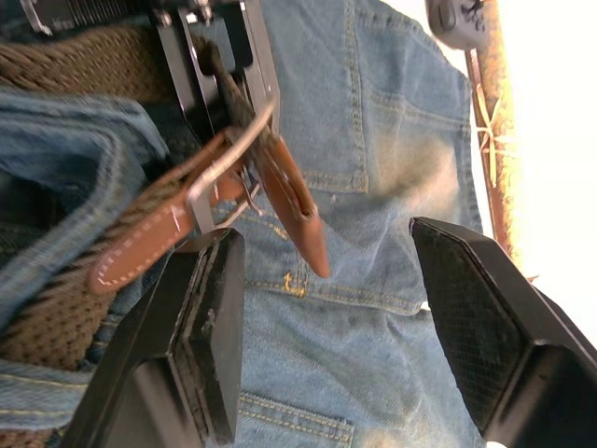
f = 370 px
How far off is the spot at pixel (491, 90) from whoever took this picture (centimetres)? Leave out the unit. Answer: 52.4
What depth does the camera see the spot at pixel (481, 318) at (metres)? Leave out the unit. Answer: 0.067
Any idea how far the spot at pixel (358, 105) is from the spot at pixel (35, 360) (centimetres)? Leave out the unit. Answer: 26.5
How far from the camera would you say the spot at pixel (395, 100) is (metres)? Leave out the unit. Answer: 0.335
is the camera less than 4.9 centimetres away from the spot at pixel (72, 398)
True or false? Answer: false
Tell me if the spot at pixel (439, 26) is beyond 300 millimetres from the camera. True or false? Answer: true
